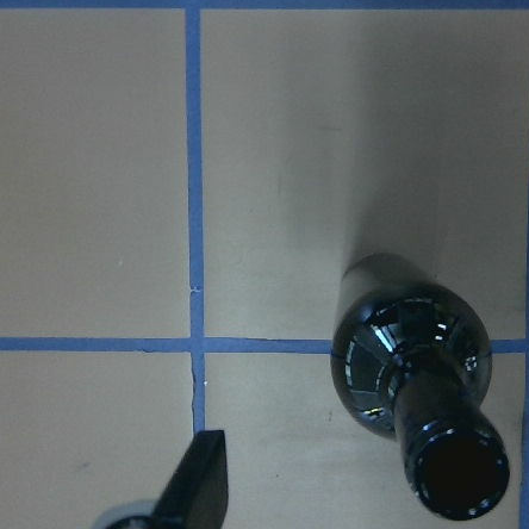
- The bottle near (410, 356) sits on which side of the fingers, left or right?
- Right.
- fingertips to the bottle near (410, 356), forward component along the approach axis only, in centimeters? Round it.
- About 6 centimeters.
